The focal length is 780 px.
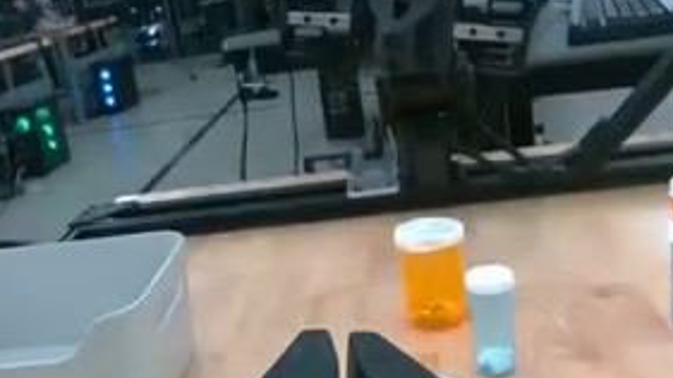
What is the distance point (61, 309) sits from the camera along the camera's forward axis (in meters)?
0.552

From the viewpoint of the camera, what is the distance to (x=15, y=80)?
4714 millimetres

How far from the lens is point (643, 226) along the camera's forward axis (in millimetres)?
640

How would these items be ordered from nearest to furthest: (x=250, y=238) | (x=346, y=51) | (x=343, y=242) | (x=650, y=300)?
(x=650, y=300)
(x=346, y=51)
(x=343, y=242)
(x=250, y=238)

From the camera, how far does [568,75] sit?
1.095 m

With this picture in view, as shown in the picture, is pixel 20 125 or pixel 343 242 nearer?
pixel 343 242

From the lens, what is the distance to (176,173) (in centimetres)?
417.7

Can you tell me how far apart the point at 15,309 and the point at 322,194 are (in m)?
0.340

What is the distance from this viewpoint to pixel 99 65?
4977 millimetres

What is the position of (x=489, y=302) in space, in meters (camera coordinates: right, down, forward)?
(0.084, 0.064, 0.438)

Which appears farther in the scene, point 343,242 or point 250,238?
point 250,238

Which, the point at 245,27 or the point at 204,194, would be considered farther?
the point at 245,27

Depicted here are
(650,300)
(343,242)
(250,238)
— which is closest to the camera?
(650,300)

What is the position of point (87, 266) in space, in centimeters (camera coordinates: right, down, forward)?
(-18.1, 5.6, 54.8)

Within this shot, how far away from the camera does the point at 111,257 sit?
1.786 feet

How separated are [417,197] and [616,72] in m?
0.476

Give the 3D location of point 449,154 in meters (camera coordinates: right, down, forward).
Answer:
(0.105, -0.032, 0.752)

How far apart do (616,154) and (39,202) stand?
3.797 metres

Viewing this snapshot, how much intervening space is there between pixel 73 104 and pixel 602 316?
16.169ft

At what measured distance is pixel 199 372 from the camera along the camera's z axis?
0.502 meters

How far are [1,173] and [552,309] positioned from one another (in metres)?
4.386

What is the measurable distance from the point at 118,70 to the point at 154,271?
4.738 meters

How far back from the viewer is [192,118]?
195.07 inches
